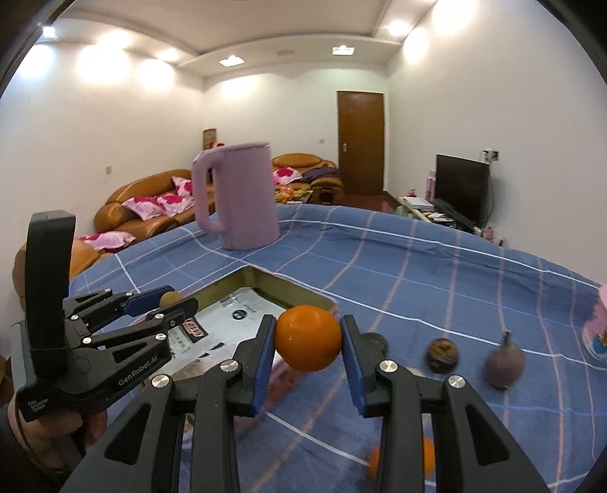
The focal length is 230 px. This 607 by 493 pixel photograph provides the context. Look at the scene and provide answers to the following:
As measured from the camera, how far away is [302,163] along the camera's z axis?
3.763 metres

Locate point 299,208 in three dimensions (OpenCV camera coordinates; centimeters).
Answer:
(-1.5, -12.4, 54.2)

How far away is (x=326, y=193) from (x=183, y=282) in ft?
10.227

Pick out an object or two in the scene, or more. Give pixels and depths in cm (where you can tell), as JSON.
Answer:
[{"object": "tin", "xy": [304, 294], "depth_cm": 26.0}, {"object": "purple stemmed fruit", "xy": [503, 362]}]

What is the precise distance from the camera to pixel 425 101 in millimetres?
2023

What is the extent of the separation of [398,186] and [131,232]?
147.18 inches

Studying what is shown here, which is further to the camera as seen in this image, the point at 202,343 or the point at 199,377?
the point at 202,343

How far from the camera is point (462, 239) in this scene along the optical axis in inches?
13.63

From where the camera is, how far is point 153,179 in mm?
2391

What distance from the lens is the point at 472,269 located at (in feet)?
1.042

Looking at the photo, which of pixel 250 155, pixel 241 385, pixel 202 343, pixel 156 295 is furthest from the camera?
pixel 250 155

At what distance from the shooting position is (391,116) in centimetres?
341.6

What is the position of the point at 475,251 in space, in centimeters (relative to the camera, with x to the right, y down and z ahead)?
(28.9, -1.7, 32.3)

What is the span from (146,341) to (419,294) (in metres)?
0.330

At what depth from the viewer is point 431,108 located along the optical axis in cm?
191.5

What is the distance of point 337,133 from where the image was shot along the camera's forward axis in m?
3.826

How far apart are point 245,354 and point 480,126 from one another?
204.3 cm

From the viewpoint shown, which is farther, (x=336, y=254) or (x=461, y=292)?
(x=336, y=254)
